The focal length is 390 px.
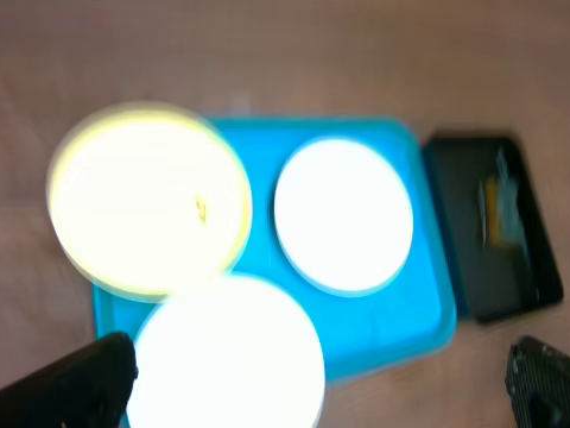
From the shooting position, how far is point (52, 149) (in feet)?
1.33

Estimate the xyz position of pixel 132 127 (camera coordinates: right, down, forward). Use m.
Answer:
(-0.154, -0.087, 0.406)

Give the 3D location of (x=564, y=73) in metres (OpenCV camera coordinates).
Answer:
(0.571, -0.289, 0.732)

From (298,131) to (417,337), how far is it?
0.30 metres

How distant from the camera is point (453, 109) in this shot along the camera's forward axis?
60.0cm

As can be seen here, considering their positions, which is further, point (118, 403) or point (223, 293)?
point (223, 293)

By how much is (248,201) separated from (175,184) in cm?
8.0

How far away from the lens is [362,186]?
1.642 feet

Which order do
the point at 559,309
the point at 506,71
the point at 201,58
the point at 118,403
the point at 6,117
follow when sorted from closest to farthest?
the point at 118,403 < the point at 6,117 < the point at 201,58 < the point at 559,309 < the point at 506,71

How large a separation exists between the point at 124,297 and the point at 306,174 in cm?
24.0

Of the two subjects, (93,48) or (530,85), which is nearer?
(93,48)

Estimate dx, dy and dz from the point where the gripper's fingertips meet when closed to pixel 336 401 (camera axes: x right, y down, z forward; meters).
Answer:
(0.051, 0.177, 0.335)

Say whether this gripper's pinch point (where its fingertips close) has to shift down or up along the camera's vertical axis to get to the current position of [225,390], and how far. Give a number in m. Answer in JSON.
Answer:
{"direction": "down", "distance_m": 0.143}

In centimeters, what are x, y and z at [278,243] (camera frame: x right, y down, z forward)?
(-0.7, 3.4, 45.1)

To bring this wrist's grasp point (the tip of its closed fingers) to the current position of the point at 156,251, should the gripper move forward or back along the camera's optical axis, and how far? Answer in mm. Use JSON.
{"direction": "forward", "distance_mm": 308}

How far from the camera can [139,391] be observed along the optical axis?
356mm

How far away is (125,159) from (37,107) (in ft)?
0.33

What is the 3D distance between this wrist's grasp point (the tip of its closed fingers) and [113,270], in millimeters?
335

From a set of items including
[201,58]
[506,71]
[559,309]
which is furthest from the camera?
[506,71]

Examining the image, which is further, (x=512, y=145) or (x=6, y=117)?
(x=512, y=145)

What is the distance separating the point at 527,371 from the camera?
3.20 inches

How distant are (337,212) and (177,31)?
0.29 m

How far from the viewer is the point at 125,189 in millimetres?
408

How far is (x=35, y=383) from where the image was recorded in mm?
70

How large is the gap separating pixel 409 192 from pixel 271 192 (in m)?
0.20

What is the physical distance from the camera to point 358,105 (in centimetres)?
54.0

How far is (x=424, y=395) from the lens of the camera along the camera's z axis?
18.31 inches
